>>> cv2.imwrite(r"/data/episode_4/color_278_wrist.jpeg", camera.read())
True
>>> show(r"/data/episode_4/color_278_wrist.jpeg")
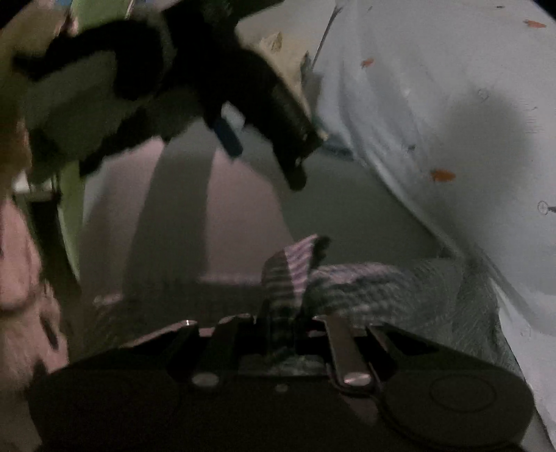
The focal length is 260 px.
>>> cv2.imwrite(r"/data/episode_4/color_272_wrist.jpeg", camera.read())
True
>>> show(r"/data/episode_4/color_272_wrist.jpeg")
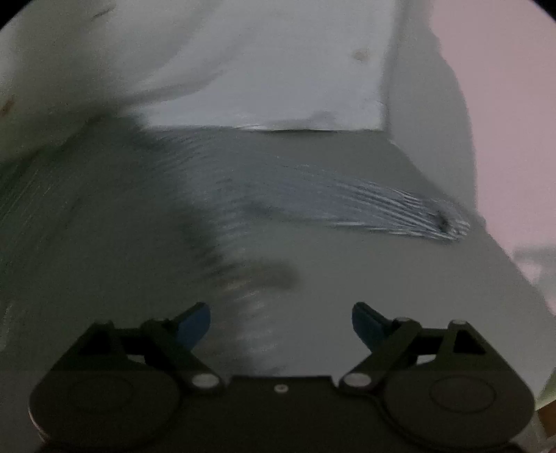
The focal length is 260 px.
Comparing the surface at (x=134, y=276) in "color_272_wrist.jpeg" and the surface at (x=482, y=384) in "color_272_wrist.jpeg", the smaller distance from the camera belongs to the surface at (x=482, y=384) in "color_272_wrist.jpeg".
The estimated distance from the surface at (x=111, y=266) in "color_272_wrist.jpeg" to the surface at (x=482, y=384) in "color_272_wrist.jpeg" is 10.5 inches.
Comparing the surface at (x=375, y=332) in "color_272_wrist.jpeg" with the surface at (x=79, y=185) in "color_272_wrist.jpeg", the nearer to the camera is the surface at (x=375, y=332) in "color_272_wrist.jpeg".
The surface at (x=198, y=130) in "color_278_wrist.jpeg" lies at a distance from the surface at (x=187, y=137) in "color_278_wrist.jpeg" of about 2.0 inches.
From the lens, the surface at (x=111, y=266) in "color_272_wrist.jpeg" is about 8.0 inches away.
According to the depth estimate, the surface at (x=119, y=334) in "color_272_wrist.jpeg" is 3.0 inches from the camera.
